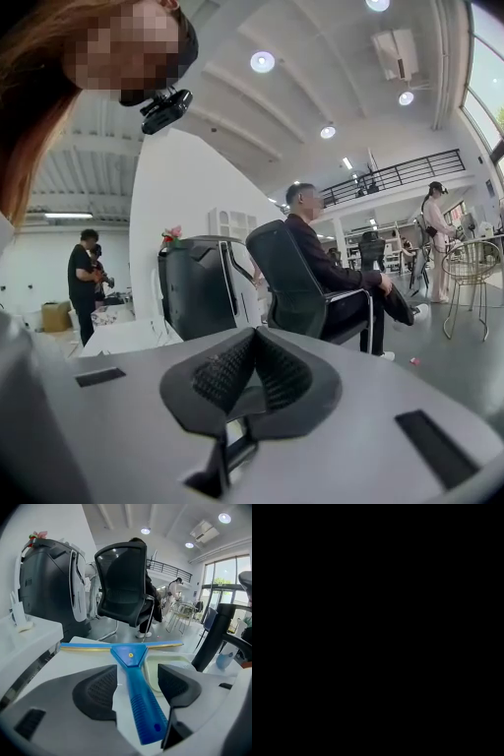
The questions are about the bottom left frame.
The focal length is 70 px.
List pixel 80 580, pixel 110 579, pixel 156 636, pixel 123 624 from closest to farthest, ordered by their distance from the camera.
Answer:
pixel 110 579
pixel 80 580
pixel 156 636
pixel 123 624

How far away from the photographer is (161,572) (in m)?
4.457

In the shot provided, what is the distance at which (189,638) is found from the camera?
1.505 m

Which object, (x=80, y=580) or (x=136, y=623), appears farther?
(x=80, y=580)

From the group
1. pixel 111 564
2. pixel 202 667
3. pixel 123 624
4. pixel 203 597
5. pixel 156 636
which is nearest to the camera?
pixel 202 667

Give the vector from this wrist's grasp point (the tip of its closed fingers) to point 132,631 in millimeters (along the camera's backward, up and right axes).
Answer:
(-1238, 21, 93)

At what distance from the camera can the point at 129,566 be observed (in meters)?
0.429

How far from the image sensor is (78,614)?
817 mm

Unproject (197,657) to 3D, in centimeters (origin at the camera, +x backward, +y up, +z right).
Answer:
(-13.2, -7.3, 17.8)

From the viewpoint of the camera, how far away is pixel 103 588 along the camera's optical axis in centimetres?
68.4

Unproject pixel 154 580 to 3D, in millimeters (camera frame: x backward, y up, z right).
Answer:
(-5013, 3989, 2139)

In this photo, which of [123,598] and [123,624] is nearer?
[123,598]

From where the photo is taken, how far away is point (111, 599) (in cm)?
69.9

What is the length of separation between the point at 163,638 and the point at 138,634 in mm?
562

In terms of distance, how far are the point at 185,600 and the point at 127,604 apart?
23.926 ft

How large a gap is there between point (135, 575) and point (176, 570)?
6.885 m

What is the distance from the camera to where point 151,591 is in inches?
22.49

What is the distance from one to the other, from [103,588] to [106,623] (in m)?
0.937

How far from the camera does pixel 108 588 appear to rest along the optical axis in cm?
65.5

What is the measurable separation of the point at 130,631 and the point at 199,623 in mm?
5316

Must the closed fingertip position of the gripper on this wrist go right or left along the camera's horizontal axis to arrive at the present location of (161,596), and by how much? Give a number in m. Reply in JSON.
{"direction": "right", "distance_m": 0.354}

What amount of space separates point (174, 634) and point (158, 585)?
5450 millimetres

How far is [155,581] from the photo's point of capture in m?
5.035

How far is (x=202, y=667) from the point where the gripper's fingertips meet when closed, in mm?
167

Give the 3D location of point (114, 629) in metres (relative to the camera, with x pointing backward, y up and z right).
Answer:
(-1.368, 0.013, -0.202)

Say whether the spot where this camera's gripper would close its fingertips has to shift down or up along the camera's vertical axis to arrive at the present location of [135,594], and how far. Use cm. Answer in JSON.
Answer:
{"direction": "up", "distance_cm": 33.6}

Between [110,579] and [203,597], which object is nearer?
[110,579]
